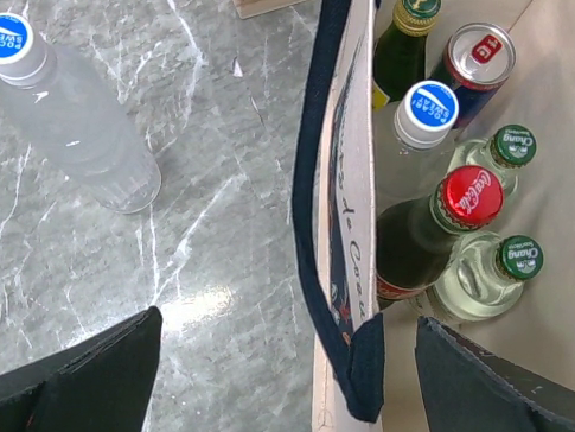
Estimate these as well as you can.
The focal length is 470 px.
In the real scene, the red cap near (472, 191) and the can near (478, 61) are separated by 0.191 m, point to point.
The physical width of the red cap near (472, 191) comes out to 0.026 m.
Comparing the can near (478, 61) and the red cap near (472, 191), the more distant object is the can.
